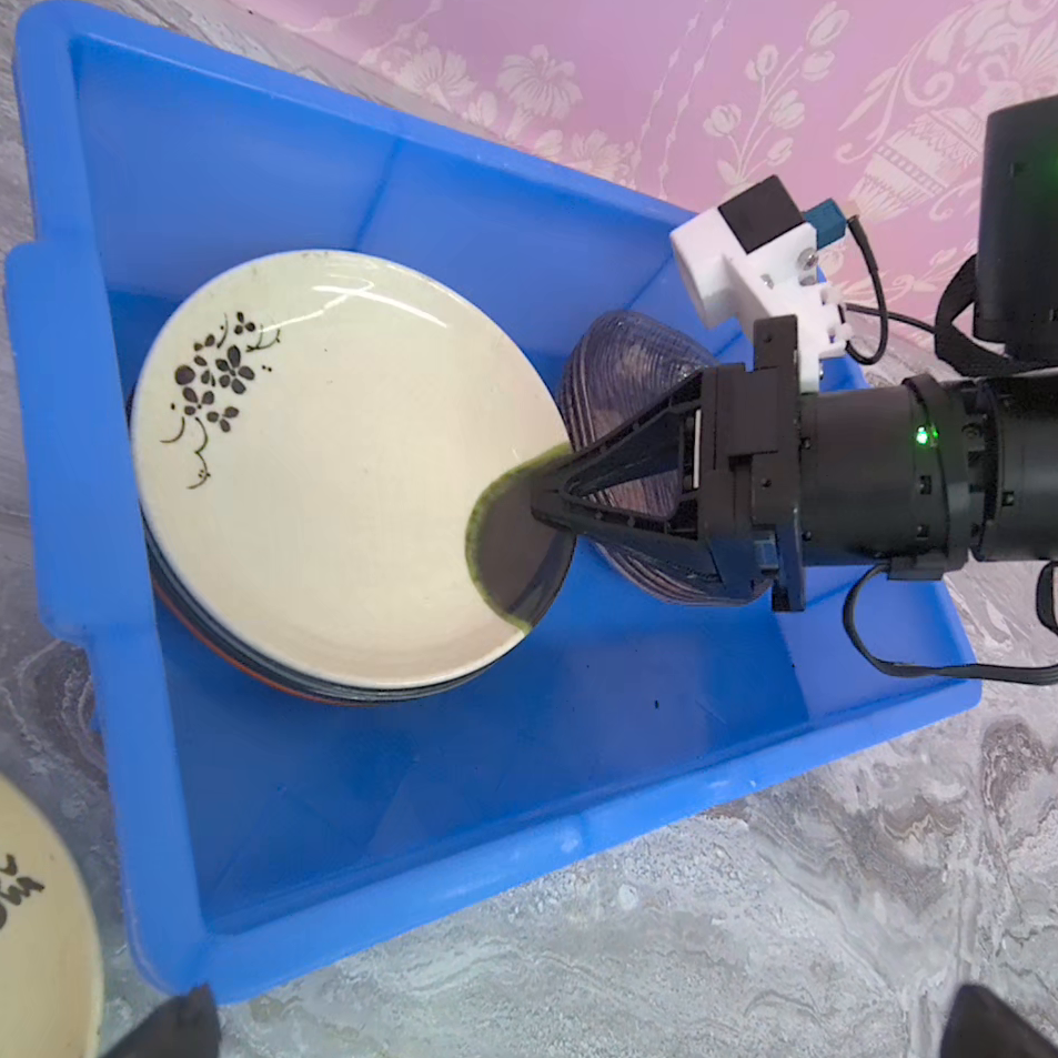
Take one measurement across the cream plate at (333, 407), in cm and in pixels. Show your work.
Real size ≈ 15.4 cm
Opposite edges: (294, 671), (385, 261)
Size in pixels = √((385 - 294)² + (671 - 261)²) = 420 px
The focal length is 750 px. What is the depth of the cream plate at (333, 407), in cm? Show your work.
Depth = focal length · real size / size in pixels = 750 · 15.4 / 420 = 27.5 cm
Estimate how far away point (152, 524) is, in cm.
21.9
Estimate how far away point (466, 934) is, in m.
0.28
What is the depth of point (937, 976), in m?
0.42
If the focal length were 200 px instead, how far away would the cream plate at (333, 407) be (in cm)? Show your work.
Depth = focal length · real size / size in pixels = 200 · 15.4 / 420 = 7.3 cm
